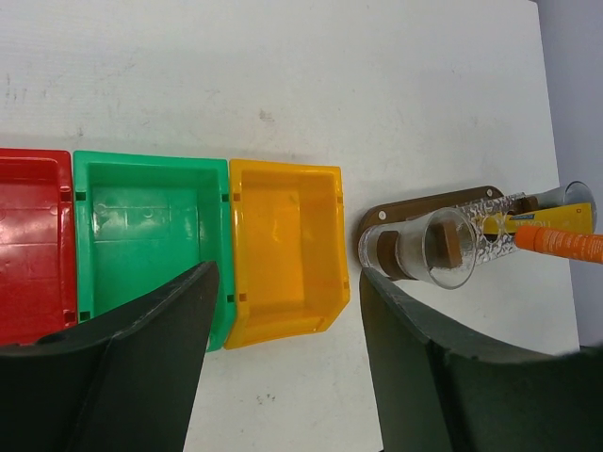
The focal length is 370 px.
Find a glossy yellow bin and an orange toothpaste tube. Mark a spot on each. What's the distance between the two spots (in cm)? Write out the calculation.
Glossy yellow bin: at (292, 280), depth ≈ 43.4 cm
Orange toothpaste tube: at (580, 247), depth ≈ 36.5 cm
Offset in the image plane ≈ 29.2 cm
Depth offset = 43.4 - 36.5 = 6.9 cm
Distance = √(offset in the image plane² + depth offset²) = √(29.2² + 6.9²) = 30.0 cm
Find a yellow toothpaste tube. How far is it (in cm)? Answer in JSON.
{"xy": [575, 217], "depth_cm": 41.5}
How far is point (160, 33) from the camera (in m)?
0.385
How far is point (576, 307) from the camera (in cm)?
73.1
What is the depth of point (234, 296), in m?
0.324
